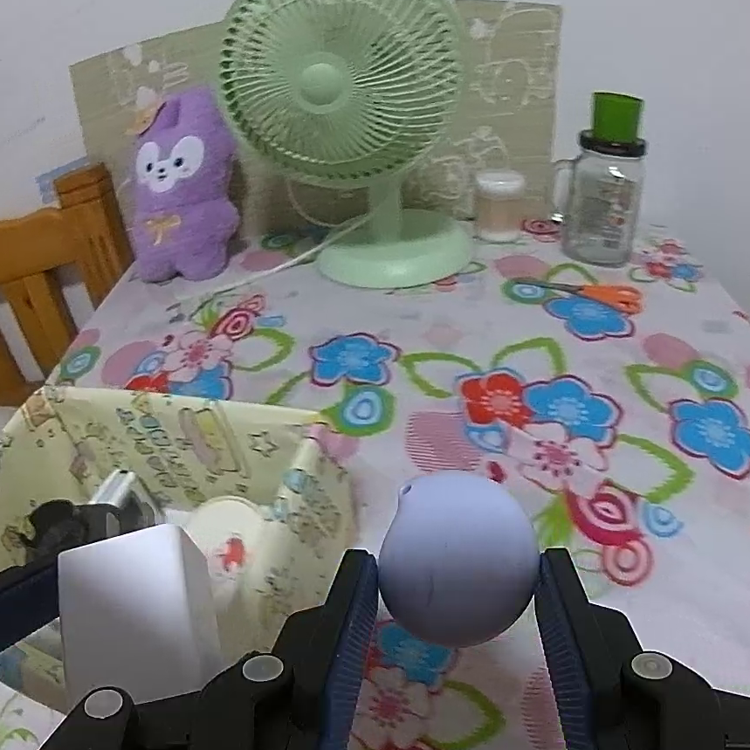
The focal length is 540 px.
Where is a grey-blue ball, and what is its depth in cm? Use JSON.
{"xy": [457, 562], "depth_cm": 11.4}
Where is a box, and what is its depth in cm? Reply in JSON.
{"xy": [195, 451], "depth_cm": 25.2}
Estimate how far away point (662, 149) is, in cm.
59.1
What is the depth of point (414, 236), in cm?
54.7
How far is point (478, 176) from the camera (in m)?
0.559
